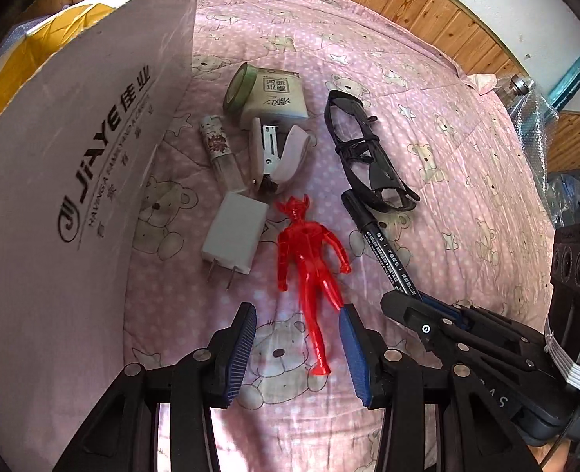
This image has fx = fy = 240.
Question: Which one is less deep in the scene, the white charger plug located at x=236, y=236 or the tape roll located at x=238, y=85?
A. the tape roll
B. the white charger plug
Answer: B.

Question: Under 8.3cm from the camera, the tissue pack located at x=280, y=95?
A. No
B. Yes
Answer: A.

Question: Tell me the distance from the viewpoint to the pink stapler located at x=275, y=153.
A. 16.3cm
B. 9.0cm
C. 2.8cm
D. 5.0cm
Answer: A.

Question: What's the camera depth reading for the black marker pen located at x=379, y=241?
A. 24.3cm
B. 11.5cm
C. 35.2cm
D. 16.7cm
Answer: D.

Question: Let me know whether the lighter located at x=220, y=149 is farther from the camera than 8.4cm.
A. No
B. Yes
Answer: B.

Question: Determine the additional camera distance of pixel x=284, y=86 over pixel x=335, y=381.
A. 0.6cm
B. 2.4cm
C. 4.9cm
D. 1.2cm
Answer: C.

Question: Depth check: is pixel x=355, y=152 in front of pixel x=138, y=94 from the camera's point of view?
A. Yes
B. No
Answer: B.

